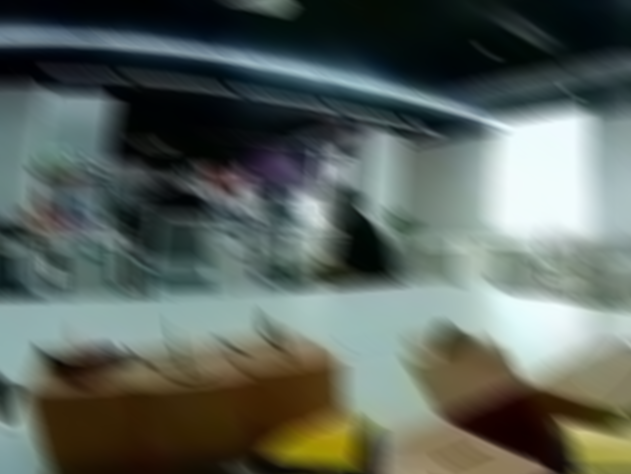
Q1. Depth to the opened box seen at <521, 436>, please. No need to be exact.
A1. About 0.3 m

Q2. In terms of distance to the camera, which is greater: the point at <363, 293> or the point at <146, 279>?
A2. The point at <146, 279>

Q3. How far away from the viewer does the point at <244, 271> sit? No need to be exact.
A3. About 3.4 m

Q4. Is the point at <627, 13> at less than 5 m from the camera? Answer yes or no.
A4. Yes

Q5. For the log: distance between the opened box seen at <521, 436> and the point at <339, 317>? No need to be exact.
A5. About 0.7 m

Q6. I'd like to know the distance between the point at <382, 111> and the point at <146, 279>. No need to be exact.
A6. About 4.1 m

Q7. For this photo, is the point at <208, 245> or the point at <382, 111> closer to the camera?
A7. The point at <208, 245>

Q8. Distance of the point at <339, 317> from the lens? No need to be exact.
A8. About 0.9 m

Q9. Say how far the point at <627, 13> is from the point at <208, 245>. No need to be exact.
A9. About 3.7 m

